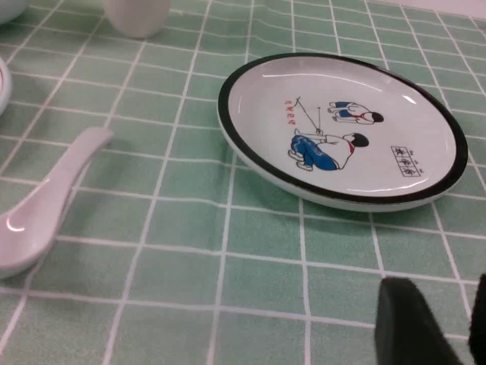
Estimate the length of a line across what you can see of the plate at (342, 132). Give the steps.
True size ~ 18.8 cm
Edges: (219, 97), (464, 168)
Size in the image = sqrt((464 - 219)**2 + (168 - 97)**2) = 255 px
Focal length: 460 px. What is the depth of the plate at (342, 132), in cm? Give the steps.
Distance from the camera = focal length * true size / size in the image = 460 * 18.8 / 255 = 33.9 cm
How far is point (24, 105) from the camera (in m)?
0.339
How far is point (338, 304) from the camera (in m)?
0.257
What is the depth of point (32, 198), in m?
0.264
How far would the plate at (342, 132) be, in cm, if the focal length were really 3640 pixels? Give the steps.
Distance from the camera = focal length * true size / size in the image = 3640 * 18.8 / 255 = 268.4 cm
